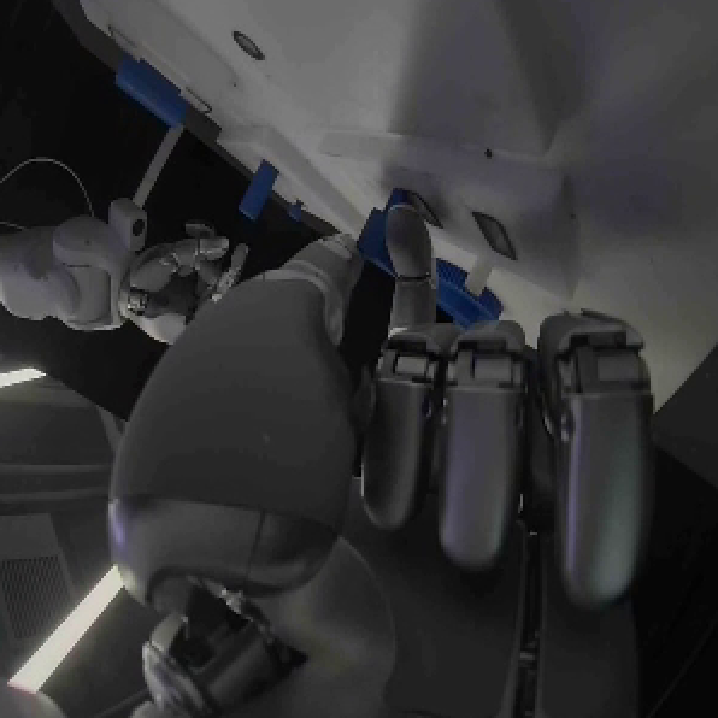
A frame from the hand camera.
<question>Would point (314, 177) be farther from the viewpoint than point (511, 179)?</question>
<answer>Yes.</answer>
<question>Of point (456, 165) and point (95, 391), which is a longer way from the camera?</question>
<answer>It would be point (95, 391).</answer>
<question>how far away is point (598, 131) from the camera in this shot</question>
<answer>Approximately 4.7 centimetres.</answer>
<question>What's the camera's distance to point (160, 266)?</question>
<answer>It's about 39.7 centimetres away.</answer>
<question>I need the actual distance from point (95, 391) to point (314, 177), not the on-screen one.</question>
<answer>About 143.5 centimetres.</answer>
<question>Camera distance of point (473, 287)?</question>
<answer>Roughly 15.2 centimetres from the viewpoint.</answer>
<question>Estimate the distance that separates point (598, 131) and point (473, 287).</question>
<answer>About 10.5 centimetres, straight-line.</answer>
